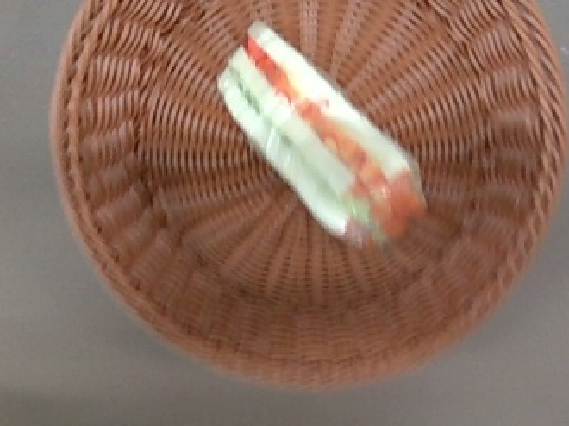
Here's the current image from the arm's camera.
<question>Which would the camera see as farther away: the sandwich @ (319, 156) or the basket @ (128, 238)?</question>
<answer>It's the basket.</answer>
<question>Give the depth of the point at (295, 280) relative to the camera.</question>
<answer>It's about 450 millimeters away.</answer>
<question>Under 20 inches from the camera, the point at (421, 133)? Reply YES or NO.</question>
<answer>YES</answer>
